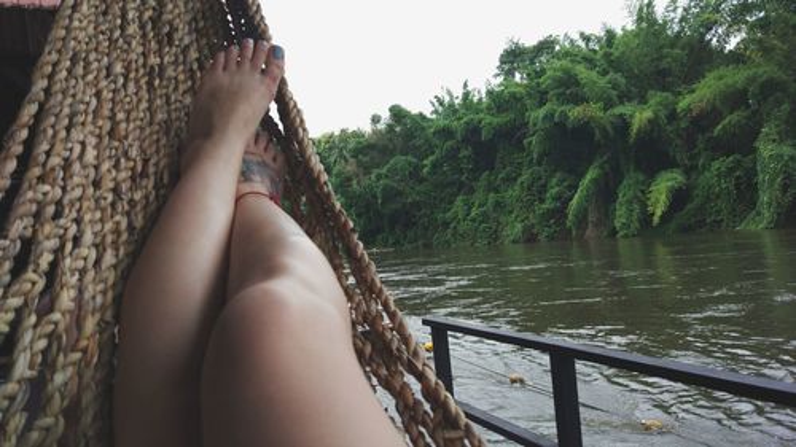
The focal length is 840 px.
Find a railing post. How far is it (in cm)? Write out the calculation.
Pixel: (443, 358)
Edges: (435, 326), (451, 395)
Size in the image = sqrt((451 - 435)^2 + (395 - 326)^2) = 71 px
Physical size: about 28.0 cm
Depth = focal length * physical size / size in the image = 840 * 28.0 / 71 = 331.3 cm
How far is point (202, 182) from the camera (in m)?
2.210
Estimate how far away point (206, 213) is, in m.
2.110
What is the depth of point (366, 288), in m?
2.288
